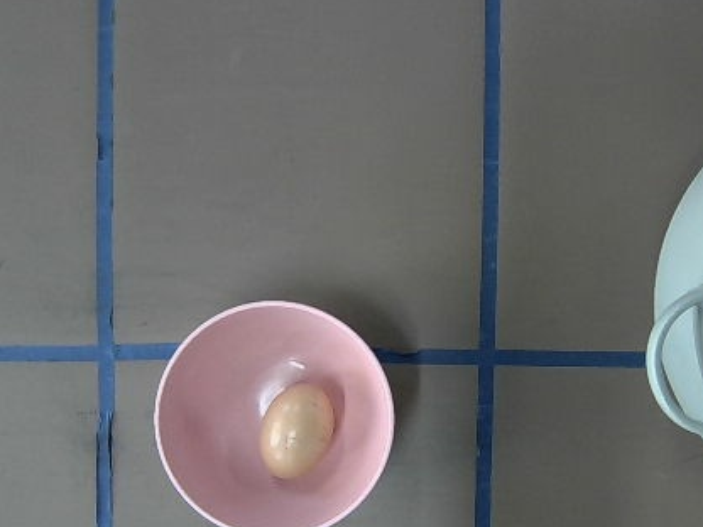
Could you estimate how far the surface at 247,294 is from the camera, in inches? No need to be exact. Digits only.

20

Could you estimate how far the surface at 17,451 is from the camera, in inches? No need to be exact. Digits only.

20

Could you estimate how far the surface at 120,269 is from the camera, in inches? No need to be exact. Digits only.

20

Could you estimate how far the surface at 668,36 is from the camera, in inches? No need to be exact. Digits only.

19

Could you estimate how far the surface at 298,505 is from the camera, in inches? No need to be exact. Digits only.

18

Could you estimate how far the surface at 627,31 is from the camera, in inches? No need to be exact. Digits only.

19

